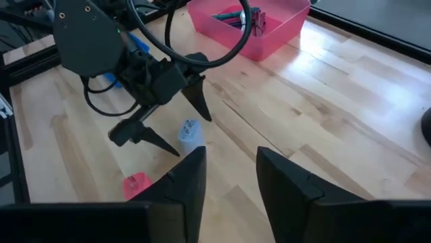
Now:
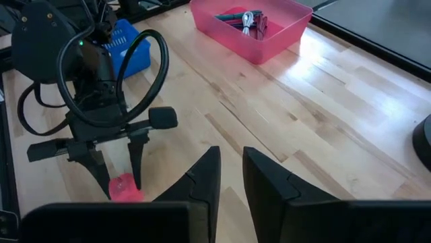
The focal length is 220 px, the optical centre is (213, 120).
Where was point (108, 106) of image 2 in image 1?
moved
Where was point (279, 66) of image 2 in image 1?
[280, 61]
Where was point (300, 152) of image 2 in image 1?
[306, 147]
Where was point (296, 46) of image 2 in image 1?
[296, 40]
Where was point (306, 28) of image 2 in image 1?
[305, 21]
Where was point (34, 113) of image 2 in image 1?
[42, 125]
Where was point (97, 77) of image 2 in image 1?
moved
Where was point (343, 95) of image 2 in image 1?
[346, 86]
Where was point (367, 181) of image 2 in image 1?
[377, 171]
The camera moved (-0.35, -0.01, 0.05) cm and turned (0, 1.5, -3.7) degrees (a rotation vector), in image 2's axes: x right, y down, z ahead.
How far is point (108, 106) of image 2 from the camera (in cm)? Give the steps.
In image 1: it moved, so can't triangulate
Depth by eye: about 27.7 cm
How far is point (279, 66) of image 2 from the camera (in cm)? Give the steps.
In image 1: (280, 61)
Lens distortion: small
With the camera's turn undone = (280, 61) rotated by (0, -1.5, 3.7) degrees = (277, 66)
Disparity in x = 277 - 279 = -2 px, too small to triangulate
Depth by eye: about 48.5 cm
